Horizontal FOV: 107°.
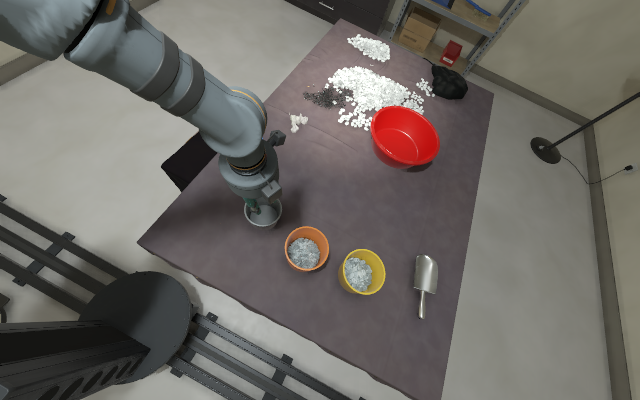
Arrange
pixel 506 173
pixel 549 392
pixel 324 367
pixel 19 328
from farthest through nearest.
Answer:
pixel 506 173
pixel 549 392
pixel 324 367
pixel 19 328

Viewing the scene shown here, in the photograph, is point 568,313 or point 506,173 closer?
point 568,313

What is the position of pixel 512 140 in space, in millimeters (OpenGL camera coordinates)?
(1934, 598, -2414)

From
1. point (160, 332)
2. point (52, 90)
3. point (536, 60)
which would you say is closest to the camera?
point (160, 332)

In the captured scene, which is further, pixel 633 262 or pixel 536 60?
pixel 536 60

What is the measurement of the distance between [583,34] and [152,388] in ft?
13.587

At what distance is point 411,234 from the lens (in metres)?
0.899

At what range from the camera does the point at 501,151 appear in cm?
231.4

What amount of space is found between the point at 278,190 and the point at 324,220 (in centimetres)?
45.7

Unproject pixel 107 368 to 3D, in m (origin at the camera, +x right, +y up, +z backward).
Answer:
(-0.668, -0.530, -0.756)

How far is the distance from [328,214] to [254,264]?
0.303 m

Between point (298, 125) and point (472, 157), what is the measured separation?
2.708 ft

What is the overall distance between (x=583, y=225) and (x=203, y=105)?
3.066m

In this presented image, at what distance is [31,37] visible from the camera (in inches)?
6.47

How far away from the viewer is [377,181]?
97.3cm

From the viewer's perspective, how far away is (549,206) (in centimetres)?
212.2

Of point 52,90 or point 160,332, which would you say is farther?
point 52,90

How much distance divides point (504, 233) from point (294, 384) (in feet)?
6.107

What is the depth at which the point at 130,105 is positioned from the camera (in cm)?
177.7

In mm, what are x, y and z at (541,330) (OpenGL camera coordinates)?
(1495, -881, -1622)

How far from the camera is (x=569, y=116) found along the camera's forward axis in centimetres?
272.5

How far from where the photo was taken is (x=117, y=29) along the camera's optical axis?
17.9cm

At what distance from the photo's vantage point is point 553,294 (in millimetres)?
1756
